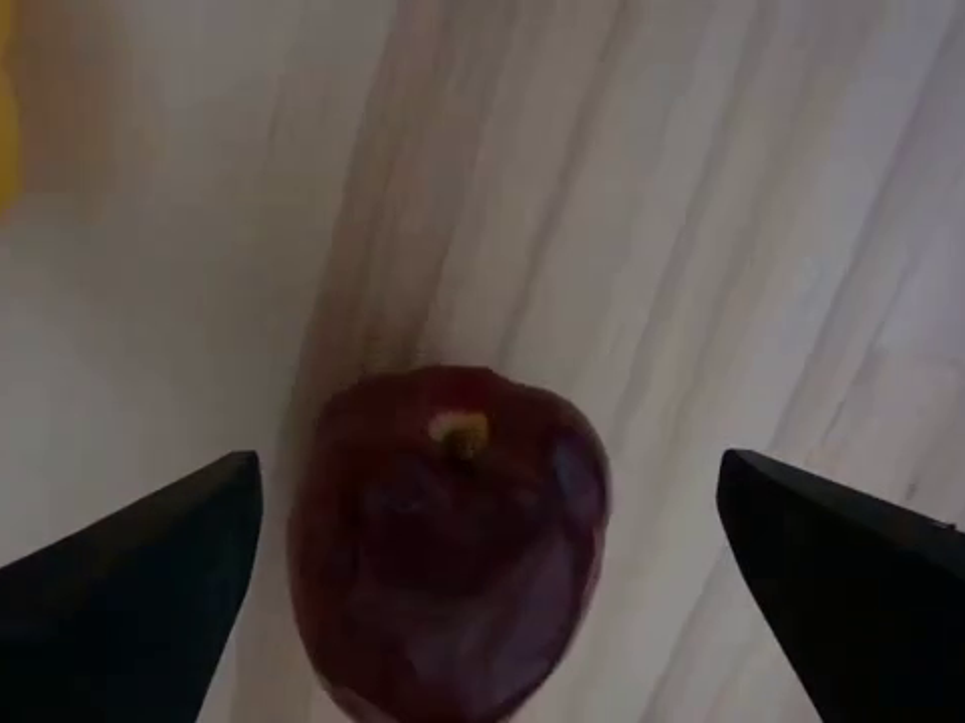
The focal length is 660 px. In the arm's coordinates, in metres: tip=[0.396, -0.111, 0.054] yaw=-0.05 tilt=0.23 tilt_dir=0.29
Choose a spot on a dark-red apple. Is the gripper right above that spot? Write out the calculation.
Dark-red apple: pixel (449, 533)
Spot straight below the gripper: (474, 440)
Error right in the image ≈ -0.007 m
Error up in the image ≈ -0.013 m
Image right, in the arm's axes = (cos(yaw), sin(yaw)) = (cos(-0.05), sin(-0.05)) = (0.999, -0.050)
Image up, in the arm's axes = (-sin(yaw), cos(yaw)) = (0.050, 0.999)
Move = error right * image right + error up * image up = -0.007 * (0.999, -0.050) + (-0.013) * (0.050, 0.999) = (-0.008, -0.013) m
Goal = tip + move = (0.396, -0.111) + (-0.008, -0.013) = (0.388, -0.124) m
Distance to move = sqrt((-0.008)^2 + (-0.013)^2) = 0.015 m
Lined up (within 0.02 m)? 0.015 < 0.02, so yes
